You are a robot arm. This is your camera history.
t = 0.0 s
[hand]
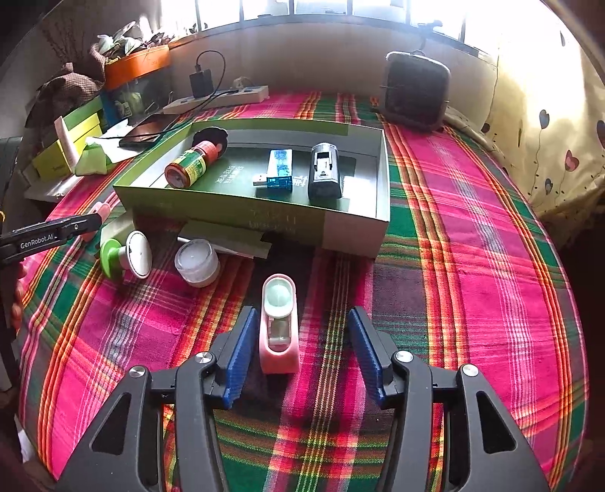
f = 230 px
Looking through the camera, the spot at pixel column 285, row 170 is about 0.189 m away.
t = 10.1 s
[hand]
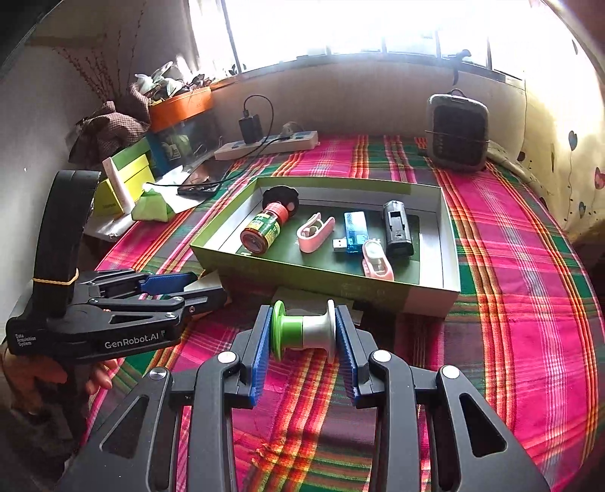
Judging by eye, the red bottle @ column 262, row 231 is 0.223 m from the camera.
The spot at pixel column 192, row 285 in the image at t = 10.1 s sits 0.204 m from the camera.
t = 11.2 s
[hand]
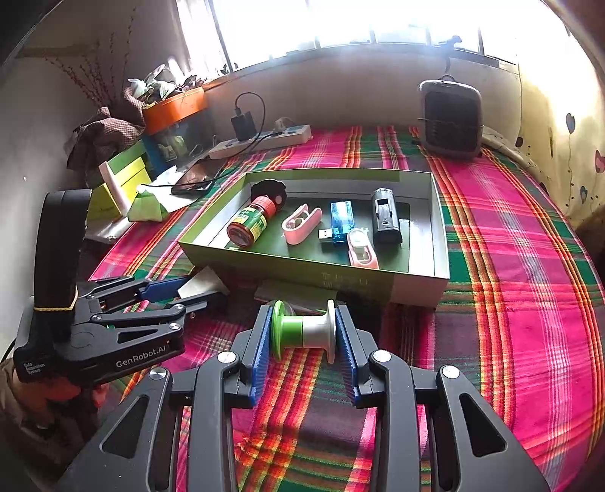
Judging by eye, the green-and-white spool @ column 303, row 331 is 0.108 m from the camera.
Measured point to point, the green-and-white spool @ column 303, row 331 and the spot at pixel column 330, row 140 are 0.441 m apart.
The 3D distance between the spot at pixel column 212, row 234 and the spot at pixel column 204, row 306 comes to 0.120 m.
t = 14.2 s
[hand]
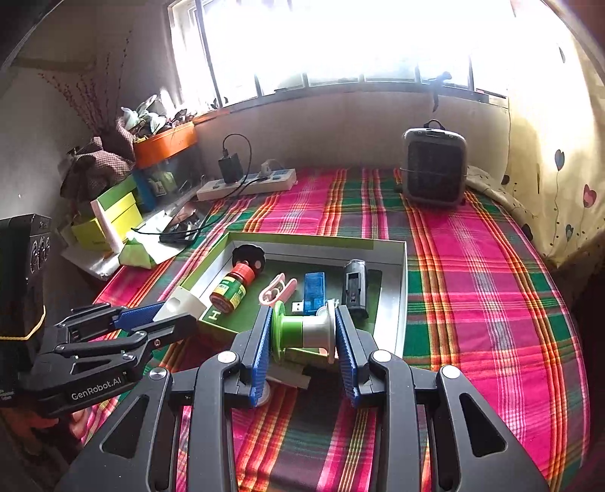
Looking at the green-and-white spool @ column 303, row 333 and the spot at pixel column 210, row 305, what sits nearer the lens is the green-and-white spool @ column 303, row 333.
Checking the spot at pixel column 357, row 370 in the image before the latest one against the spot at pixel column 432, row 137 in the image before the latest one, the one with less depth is the spot at pixel column 357, row 370 in the image before the latest one.
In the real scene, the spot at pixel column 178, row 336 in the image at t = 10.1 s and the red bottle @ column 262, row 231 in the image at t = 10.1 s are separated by 0.132 m, point to point.
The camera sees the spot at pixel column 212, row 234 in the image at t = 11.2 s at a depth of 0.262 m.
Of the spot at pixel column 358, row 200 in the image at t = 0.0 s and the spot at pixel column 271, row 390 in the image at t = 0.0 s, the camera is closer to the spot at pixel column 271, row 390 in the image at t = 0.0 s.
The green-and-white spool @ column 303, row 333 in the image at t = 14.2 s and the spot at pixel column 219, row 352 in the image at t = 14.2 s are 0.150 m apart.
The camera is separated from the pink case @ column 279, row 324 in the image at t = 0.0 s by 0.104 m.
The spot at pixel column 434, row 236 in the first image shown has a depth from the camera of 0.163 m.
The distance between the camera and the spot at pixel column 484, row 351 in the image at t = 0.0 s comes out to 0.104 m.
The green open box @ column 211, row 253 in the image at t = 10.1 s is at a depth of 0.206 m.
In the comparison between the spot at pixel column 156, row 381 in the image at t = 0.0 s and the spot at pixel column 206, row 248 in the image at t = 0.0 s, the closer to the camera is the spot at pixel column 156, row 381 in the image at t = 0.0 s.
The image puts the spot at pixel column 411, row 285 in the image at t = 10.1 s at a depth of 0.142 m.
